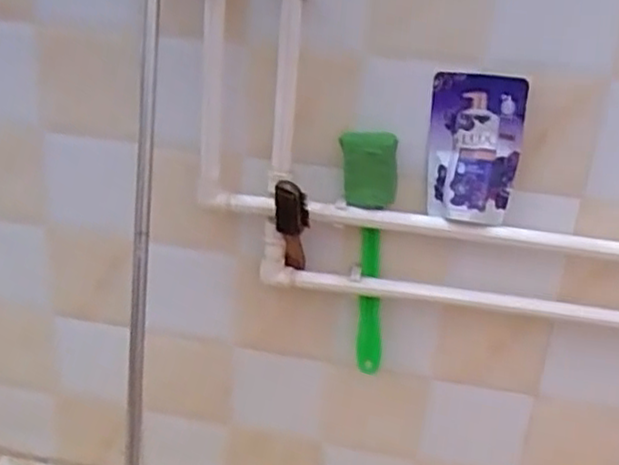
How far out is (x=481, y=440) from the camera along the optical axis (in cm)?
101.5

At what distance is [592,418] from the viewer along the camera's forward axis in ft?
3.260

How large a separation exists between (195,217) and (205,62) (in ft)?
0.670

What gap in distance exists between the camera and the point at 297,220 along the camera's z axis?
0.898 m

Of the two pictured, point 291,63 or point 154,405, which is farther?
point 154,405

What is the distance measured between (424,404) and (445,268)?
220 millimetres

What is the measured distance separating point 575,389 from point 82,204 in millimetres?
740

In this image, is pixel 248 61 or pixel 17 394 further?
pixel 17 394

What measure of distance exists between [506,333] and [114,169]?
22.71 inches

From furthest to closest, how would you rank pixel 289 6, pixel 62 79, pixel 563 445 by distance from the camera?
pixel 563 445, pixel 62 79, pixel 289 6

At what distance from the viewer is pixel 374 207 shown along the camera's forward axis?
91.0cm

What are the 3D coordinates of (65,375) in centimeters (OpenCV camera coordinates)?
(-37.9, 22.2, 108.9)

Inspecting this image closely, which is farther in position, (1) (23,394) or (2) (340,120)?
(1) (23,394)

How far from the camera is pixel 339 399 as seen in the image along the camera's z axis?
104.1 centimetres

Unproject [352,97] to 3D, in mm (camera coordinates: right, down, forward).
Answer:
(53, -168, 882)

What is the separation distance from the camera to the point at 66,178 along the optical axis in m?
0.992

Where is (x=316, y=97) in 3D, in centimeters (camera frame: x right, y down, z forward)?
(0.9, -16.8, 88.2)

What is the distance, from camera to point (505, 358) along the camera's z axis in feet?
3.195

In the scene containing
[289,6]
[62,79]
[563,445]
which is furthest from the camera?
[563,445]

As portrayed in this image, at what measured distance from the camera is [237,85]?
0.880 metres

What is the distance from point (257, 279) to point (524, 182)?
0.387 meters

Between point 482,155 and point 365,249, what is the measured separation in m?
0.192

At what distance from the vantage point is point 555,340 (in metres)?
0.940
